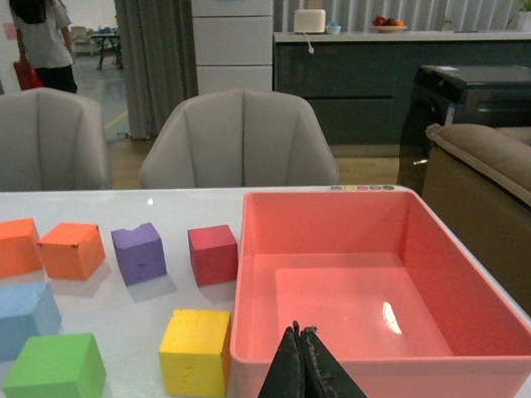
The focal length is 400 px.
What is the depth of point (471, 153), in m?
1.43
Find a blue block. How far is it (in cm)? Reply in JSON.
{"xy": [19, 312], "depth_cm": 41.7}
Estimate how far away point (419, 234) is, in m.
0.54
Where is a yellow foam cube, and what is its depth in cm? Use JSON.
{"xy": [193, 351], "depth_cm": 36.6}
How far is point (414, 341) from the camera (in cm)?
45.9
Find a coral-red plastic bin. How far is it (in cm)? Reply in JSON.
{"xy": [361, 265], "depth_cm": 59.2}
